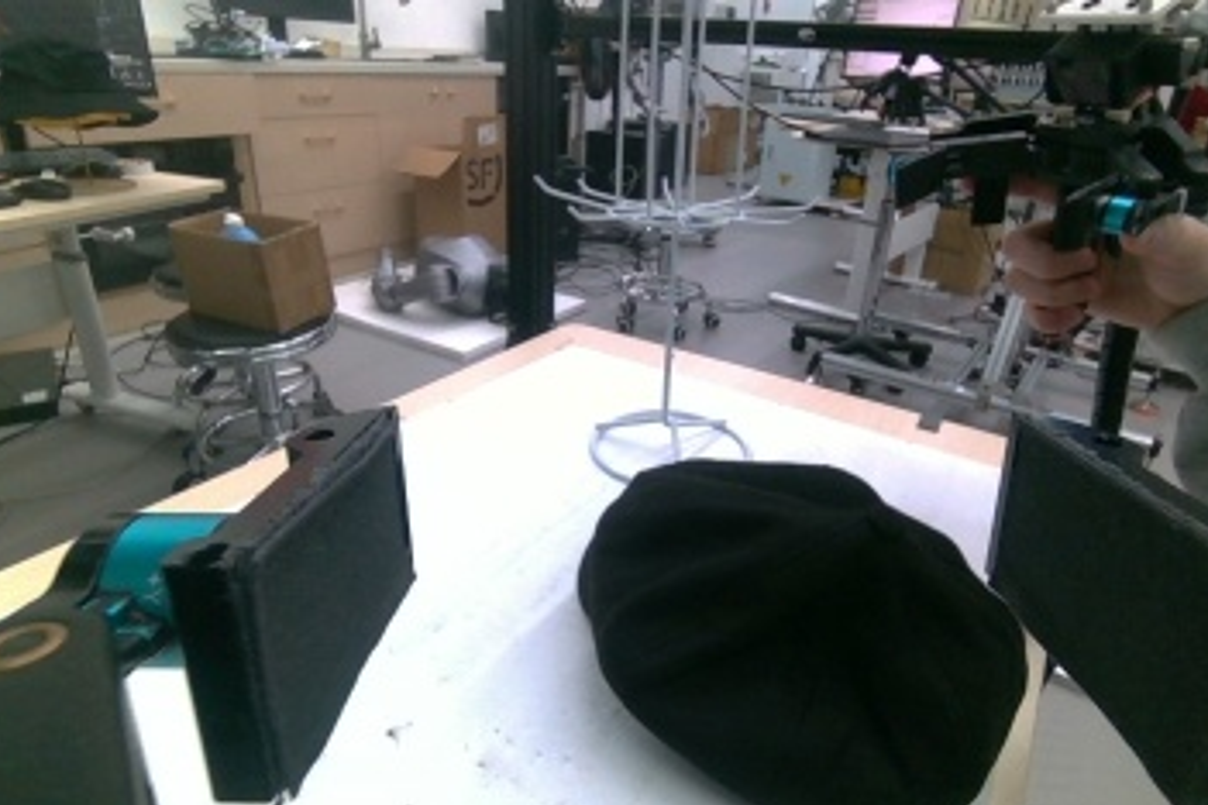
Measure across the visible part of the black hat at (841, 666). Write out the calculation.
Actual size ≈ 21.8 cm
Edge pixels: (611, 509), (989, 767)
Size in pixels = √((989 - 611)² + (767 - 509)²) = 458 px
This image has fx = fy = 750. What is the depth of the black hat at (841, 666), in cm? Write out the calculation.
Depth = focal length × actual size / size in pixels = 750 × 21.8 / 458 = 35.7 cm
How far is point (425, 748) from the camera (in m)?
0.364
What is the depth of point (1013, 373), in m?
2.605
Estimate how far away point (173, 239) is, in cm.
147.3
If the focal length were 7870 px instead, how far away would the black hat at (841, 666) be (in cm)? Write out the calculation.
Depth = focal length × actual size / size in pixels = 7870 × 21.8 / 458 = 374.6 cm
